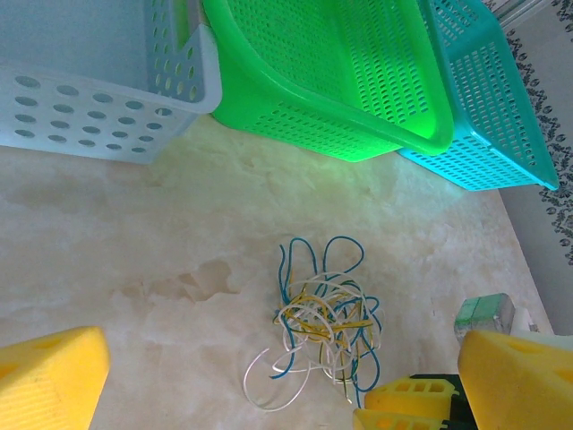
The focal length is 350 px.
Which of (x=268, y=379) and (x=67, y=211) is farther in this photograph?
(x=268, y=379)

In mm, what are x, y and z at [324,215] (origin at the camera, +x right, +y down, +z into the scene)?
(42, -2, 337)

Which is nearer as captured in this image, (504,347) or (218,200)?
(504,347)

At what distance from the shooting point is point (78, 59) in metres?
0.240

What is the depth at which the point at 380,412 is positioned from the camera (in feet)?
0.739

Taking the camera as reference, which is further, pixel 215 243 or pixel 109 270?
pixel 215 243

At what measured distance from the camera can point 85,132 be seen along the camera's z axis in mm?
193

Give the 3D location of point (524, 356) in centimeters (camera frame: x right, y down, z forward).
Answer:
(5.2, 3.0, 7.5)

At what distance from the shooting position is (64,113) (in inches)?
6.80

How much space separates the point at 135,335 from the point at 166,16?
0.707 feet

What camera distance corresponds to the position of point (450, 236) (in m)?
0.468

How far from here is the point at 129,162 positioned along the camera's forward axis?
9.43 inches

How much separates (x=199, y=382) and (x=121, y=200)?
0.412ft

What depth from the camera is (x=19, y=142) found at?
195mm

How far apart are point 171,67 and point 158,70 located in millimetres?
23

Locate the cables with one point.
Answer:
(324, 321)

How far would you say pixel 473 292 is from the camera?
454 millimetres

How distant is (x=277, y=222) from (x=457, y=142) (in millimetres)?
245
